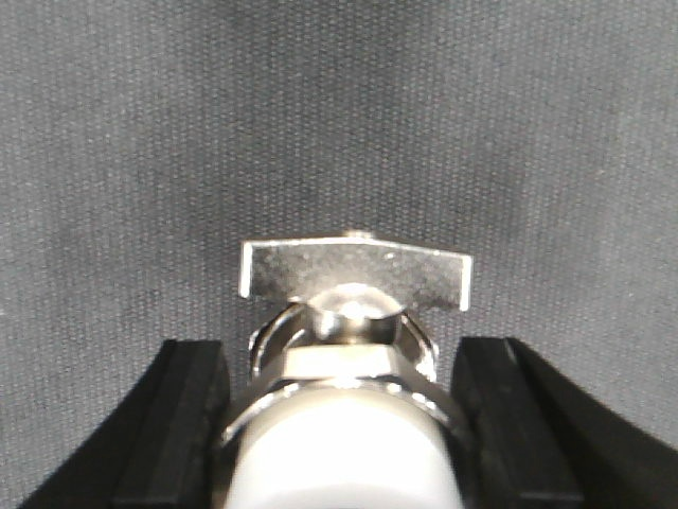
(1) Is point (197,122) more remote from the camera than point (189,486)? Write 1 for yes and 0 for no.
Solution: 1
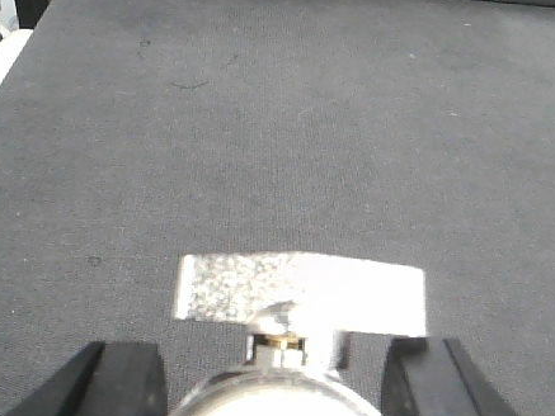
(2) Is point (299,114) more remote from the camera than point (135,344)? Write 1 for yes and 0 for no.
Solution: 1
